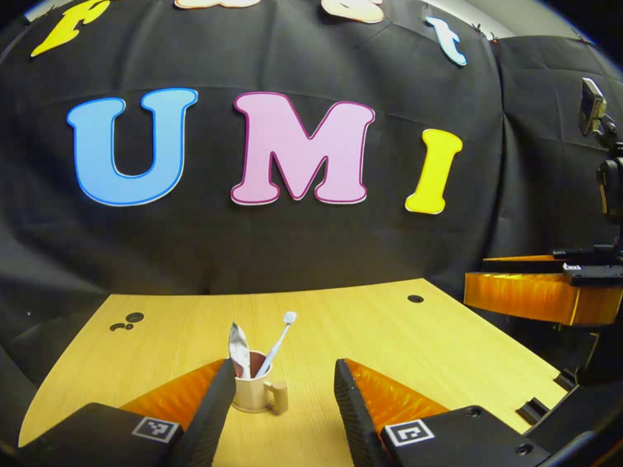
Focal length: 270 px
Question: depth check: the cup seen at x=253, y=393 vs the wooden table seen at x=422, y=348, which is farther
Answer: Of the two, the cup seen at x=253, y=393 and the wooden table seen at x=422, y=348, the farther is the wooden table.

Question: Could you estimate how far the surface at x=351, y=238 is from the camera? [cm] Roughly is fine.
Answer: Measured from the camera, the surface at x=351, y=238 is 77 centimeters away.

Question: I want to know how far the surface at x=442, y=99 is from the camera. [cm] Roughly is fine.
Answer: Looking through the camera, the surface at x=442, y=99 is about 67 centimeters away.

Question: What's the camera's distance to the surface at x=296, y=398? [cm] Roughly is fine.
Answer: The distance between the lens and the surface at x=296, y=398 is 38 centimeters.

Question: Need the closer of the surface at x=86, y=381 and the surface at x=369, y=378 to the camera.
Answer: In the depth comparison of the surface at x=86, y=381 and the surface at x=369, y=378, the closer one is the surface at x=369, y=378.

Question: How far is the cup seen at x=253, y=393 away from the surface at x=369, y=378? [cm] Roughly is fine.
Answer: A string stretched from the cup seen at x=253, y=393 to the surface at x=369, y=378 would measure 31 centimeters.

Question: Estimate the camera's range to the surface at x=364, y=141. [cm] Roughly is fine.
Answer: Relative to the camera, the surface at x=364, y=141 sits at a depth of 68 centimeters.

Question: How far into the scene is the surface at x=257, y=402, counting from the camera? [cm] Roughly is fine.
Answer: From where the picture was taken, the surface at x=257, y=402 is about 34 centimeters away.

